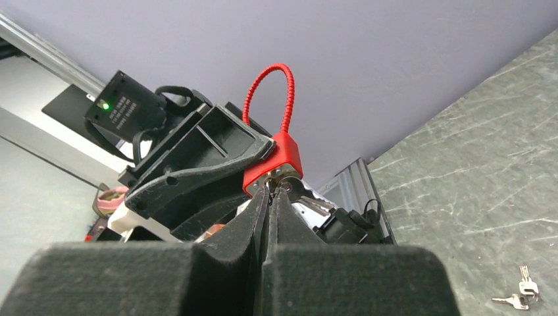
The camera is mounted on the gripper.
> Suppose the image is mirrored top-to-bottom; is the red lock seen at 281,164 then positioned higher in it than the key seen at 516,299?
No.
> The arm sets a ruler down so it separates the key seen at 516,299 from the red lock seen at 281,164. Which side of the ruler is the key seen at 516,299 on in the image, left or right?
Right.
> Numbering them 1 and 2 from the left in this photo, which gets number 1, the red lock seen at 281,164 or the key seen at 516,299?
The red lock.
